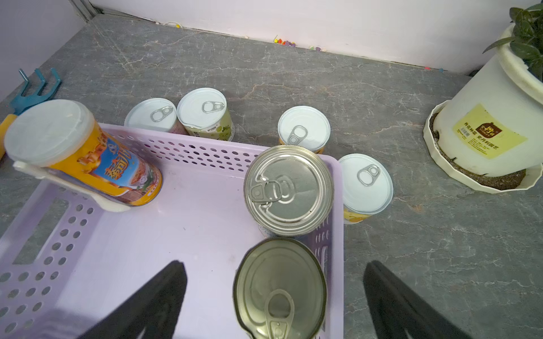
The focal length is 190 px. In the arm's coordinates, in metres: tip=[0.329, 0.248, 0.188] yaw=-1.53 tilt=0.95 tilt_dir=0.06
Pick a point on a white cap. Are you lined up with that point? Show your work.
White cap: pixel (50, 131)
Going straight down, the gripper lands at: (274, 273)
Error right in the picture ≈ -0.199 m
Error up in the picture ≈ 0.100 m
Picture right, in the arm's axes = (cos(yaw), sin(yaw)) = (cos(-1.53), sin(-1.53)) = (0.041, -0.999)
Picture up, in the arm's axes = (-sin(yaw), cos(yaw)) = (0.999, 0.041)
Move = error right × picture right + error up × picture up = -0.199 × (0.041, -0.999) + 0.100 × (0.999, 0.041) = (0.092, 0.203) m
Goal = tip + move = (0.329, 0.248) + (0.092, 0.203) = (0.421, 0.451) m
Length of the move = √(0.092² + 0.203²) = 0.223 m
Lined up (within 0.02 m)? 0.223 ≥ 0.02, so no
